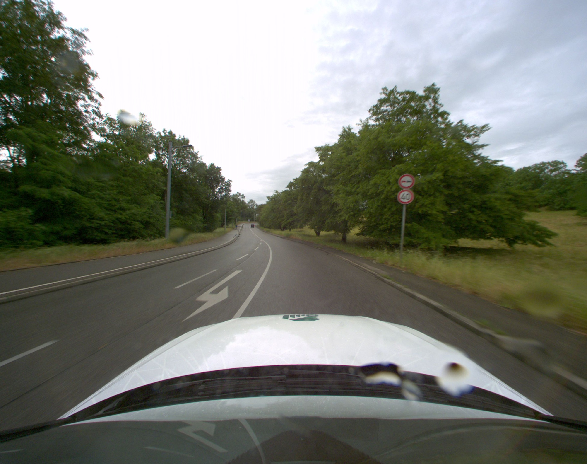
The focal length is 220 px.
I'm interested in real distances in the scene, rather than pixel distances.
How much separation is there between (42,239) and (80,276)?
7710mm

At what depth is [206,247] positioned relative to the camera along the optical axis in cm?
1939

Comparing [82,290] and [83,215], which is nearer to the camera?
[82,290]

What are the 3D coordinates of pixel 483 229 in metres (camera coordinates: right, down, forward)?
(9.97, -0.08, 11.77)

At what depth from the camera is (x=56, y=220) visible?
12.5 meters

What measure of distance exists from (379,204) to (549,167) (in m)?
87.1

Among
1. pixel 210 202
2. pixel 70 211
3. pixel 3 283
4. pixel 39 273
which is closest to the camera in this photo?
pixel 3 283

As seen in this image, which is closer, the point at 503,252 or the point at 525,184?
the point at 503,252

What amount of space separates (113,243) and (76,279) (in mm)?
9758

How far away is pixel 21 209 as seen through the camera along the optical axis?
380 inches

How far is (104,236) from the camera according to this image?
45.1ft

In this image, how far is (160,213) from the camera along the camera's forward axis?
20830 millimetres

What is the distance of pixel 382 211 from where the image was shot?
1250 cm

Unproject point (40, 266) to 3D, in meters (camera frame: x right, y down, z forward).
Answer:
(-9.54, 1.32, 8.16)

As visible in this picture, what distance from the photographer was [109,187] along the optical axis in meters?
16.7

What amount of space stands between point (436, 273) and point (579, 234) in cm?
2993

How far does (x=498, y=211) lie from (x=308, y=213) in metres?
16.4

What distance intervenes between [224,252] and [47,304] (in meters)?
10.9

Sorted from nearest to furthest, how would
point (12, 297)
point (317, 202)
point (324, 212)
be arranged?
point (12, 297) < point (317, 202) < point (324, 212)

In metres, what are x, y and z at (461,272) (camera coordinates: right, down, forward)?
(4.06, 1.03, 5.44)

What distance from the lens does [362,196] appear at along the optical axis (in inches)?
578

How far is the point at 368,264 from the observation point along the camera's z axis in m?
9.32

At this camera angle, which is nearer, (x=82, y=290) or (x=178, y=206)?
(x=82, y=290)
